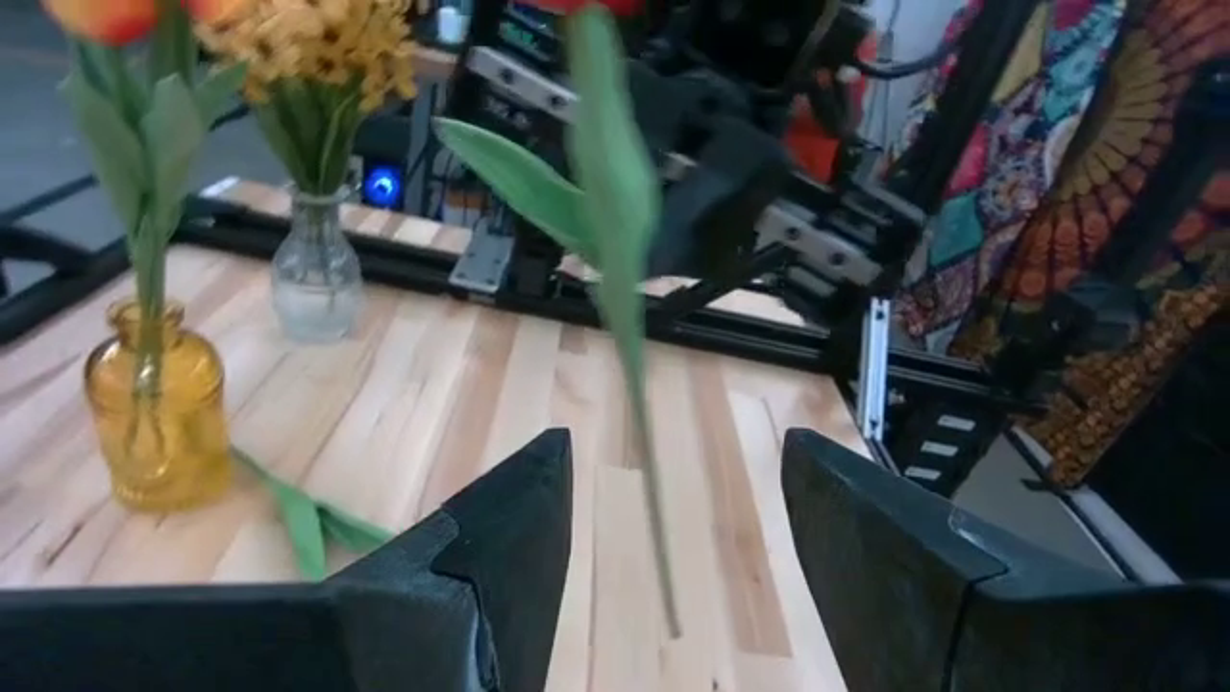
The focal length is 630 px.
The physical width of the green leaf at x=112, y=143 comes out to 2 cm.
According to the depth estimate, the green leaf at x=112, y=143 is 24 cm from the camera.
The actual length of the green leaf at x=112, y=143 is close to 6 cm.
